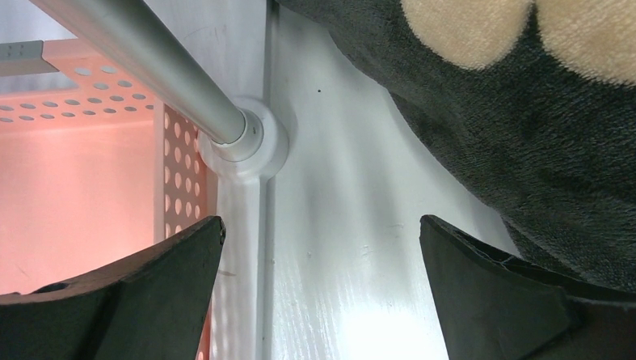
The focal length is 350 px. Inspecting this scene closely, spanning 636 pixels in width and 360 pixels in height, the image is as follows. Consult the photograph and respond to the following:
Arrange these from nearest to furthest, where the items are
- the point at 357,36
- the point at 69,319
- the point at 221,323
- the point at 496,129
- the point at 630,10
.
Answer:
the point at 69,319
the point at 630,10
the point at 496,129
the point at 357,36
the point at 221,323

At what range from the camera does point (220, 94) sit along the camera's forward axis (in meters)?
0.178

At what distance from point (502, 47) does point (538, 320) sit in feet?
0.279

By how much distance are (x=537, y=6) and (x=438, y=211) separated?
16.4 cm

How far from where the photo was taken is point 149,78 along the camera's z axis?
13.4 centimetres

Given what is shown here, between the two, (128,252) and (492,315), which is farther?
(128,252)

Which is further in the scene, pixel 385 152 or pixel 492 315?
pixel 385 152

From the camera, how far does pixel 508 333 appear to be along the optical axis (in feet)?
0.251

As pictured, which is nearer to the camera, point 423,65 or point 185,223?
point 423,65

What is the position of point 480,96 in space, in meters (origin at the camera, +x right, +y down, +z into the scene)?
(0.064, -0.033, 0.137)

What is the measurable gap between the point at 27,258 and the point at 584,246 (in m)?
0.335

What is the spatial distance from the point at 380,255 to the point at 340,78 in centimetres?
13.3

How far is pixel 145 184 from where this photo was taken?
0.253 meters

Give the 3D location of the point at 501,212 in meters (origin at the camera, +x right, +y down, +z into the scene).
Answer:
(0.098, 0.017, 0.184)

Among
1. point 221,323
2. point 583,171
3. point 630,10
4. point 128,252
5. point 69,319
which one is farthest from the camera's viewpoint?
point 128,252

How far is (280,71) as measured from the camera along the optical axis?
26.9cm

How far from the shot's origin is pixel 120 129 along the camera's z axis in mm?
262

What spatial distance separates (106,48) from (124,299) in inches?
3.31

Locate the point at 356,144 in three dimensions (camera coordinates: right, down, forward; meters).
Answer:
(0.028, -0.026, 0.255)

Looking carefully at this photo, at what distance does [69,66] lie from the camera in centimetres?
19.3

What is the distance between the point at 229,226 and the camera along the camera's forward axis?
0.229 m

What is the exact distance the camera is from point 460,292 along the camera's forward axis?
10.4 centimetres

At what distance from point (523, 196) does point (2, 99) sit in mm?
306
